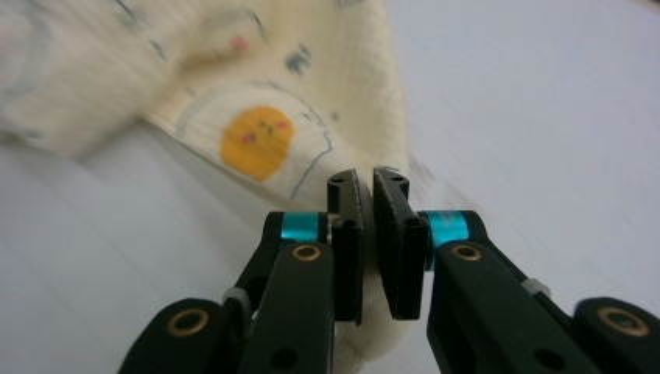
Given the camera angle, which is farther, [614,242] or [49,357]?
[614,242]

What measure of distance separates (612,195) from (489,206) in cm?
7.3

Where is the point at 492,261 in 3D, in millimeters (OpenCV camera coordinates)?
(33, 15, 67)

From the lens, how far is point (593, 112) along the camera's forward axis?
21.6cm

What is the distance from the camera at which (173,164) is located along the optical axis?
165mm

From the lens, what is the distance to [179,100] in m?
0.176

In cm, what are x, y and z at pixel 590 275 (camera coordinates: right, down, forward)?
(12.2, 4.1, 15.6)

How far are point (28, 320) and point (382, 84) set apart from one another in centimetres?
18.0

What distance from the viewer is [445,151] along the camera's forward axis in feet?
0.619

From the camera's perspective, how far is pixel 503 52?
0.243 meters

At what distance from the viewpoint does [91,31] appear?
0.157m

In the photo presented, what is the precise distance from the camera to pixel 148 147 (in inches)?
6.67

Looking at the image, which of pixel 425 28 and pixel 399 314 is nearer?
pixel 399 314

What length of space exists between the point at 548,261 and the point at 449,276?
124 millimetres

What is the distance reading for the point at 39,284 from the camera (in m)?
0.135

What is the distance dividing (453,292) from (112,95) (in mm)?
175

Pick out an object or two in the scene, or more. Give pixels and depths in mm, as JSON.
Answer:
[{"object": "fabric", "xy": [234, 94], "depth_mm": 176}]

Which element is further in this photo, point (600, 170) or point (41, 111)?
point (600, 170)
